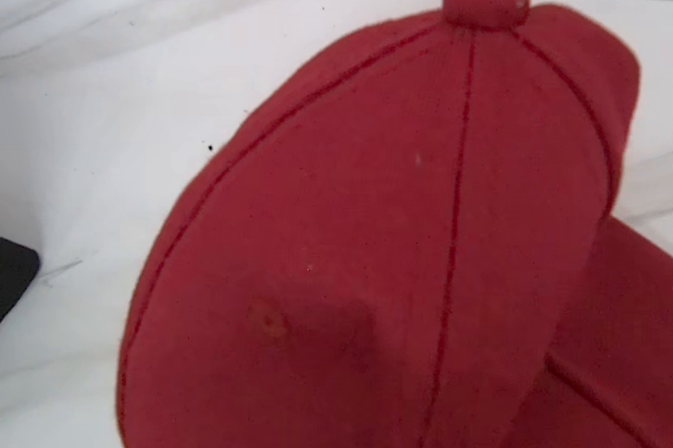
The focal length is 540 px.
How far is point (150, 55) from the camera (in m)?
0.205
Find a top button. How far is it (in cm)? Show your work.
Pixel: (473, 10)
Edges: (444, 0), (529, 6)
Size in pixels = √((529 - 444)² + (6 - 0)²) = 85 px
True size ≈ 1.5 cm
Depth = focal length · true size / size in pixels = 540 · 1.5 / 85 = 9.5 cm
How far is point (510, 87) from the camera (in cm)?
9.1
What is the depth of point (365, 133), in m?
0.089
